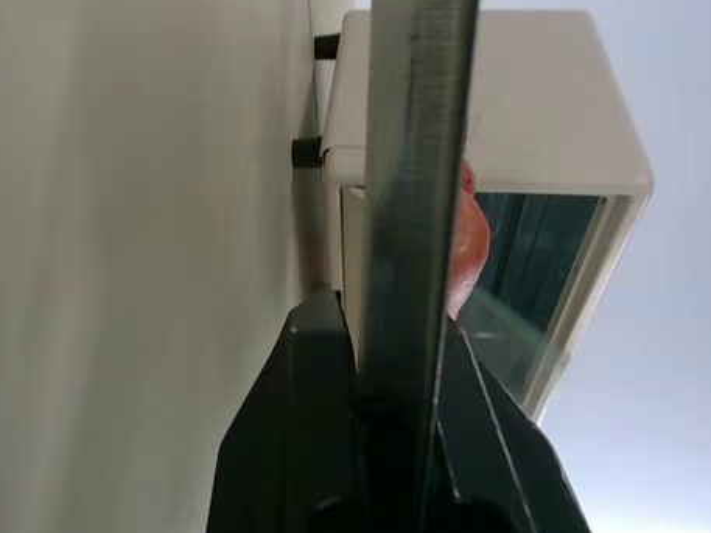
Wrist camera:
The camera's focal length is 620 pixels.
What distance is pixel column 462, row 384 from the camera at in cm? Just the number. 7.0
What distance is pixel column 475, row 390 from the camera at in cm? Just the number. 6.9
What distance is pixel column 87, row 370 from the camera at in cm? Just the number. 7.7
